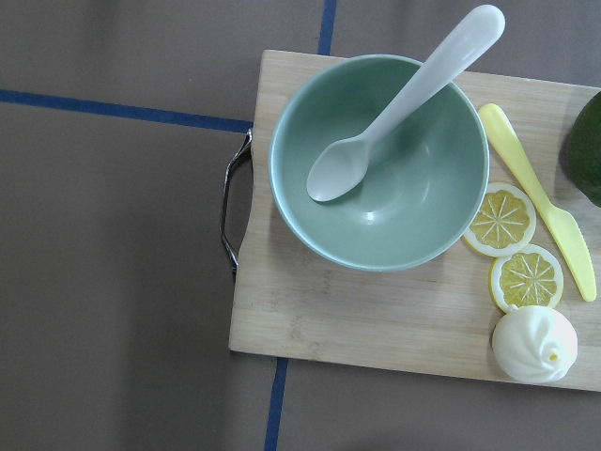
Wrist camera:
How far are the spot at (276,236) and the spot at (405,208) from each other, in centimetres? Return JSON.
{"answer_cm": 10}
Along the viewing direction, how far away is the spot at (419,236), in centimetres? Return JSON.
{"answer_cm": 29}
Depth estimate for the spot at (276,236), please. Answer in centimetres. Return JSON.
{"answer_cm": 34}
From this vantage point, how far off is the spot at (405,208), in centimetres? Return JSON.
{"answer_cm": 32}
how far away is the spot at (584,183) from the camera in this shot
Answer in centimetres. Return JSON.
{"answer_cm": 33}
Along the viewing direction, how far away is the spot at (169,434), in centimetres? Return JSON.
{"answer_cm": 35}
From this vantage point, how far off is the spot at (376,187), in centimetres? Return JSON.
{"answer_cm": 32}
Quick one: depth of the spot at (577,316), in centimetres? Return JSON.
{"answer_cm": 34}
